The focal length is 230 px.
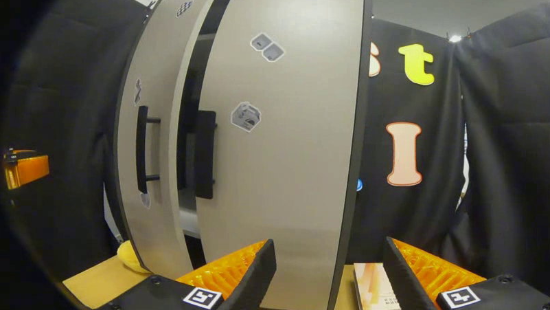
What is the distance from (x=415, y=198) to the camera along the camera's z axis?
84.5 centimetres

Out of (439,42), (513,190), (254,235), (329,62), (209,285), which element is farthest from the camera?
(439,42)

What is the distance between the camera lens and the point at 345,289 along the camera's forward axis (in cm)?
59.2

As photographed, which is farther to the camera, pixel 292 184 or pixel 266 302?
pixel 266 302

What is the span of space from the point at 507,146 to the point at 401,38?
0.817m

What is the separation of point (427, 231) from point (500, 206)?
431 millimetres

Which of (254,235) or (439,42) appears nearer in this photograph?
(254,235)

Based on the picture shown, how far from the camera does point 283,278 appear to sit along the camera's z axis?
372 mm

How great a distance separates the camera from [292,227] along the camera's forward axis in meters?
0.349

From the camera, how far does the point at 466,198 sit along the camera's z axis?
74.2cm

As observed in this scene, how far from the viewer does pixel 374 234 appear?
0.863 meters

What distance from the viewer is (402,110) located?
33.51 inches

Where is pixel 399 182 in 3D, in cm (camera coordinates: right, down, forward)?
(54.5, 14.5, 84.9)

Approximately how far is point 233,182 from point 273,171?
6.9 centimetres

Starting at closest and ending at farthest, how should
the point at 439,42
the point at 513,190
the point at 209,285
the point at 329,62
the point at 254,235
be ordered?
the point at 209,285
the point at 329,62
the point at 254,235
the point at 513,190
the point at 439,42

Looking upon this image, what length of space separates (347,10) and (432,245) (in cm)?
120.6

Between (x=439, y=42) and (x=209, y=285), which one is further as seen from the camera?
(x=439, y=42)

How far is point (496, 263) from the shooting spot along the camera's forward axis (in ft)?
1.314

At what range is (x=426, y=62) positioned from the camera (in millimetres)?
845

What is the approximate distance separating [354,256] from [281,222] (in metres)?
0.748

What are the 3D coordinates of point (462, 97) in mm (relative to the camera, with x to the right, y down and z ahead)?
(930, -338, 772)

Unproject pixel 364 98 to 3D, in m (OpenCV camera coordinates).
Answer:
(0.138, -0.102, 0.311)

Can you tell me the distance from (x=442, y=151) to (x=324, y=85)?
2.912 ft
